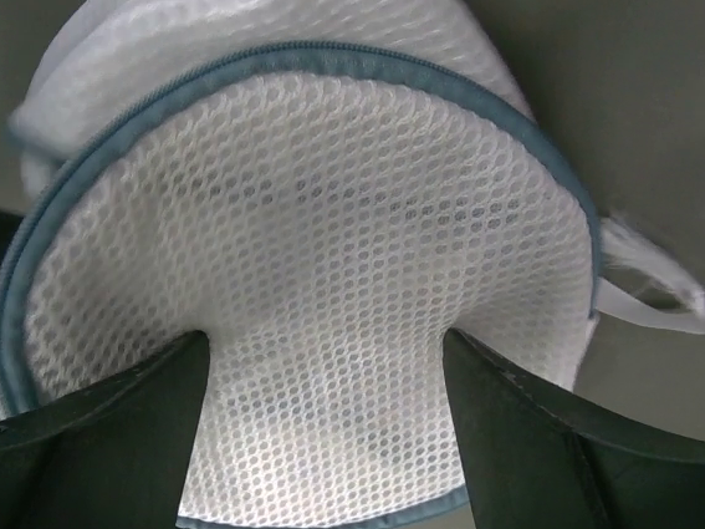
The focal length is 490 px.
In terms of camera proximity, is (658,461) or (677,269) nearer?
(658,461)

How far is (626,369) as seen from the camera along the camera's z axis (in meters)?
0.16

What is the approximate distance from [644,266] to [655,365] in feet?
0.11

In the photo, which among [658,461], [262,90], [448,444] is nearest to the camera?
[658,461]

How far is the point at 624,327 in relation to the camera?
15.3cm

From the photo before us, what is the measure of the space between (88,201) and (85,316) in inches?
1.11

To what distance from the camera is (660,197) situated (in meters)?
0.14

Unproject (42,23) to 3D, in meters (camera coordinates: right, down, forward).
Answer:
(-0.106, -0.082, 0.162)

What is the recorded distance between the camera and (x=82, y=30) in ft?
0.42

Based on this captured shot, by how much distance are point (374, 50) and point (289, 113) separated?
24 mm

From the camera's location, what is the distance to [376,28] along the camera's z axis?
113mm

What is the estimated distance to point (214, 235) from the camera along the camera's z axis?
0.12 m

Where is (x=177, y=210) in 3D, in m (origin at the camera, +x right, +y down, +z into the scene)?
(-0.042, -0.013, 0.116)

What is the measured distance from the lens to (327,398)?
0.489 ft

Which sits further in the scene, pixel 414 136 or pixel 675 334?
pixel 675 334

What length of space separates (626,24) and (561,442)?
0.357 ft

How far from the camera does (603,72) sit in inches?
5.15

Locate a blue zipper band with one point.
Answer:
(313, 57)
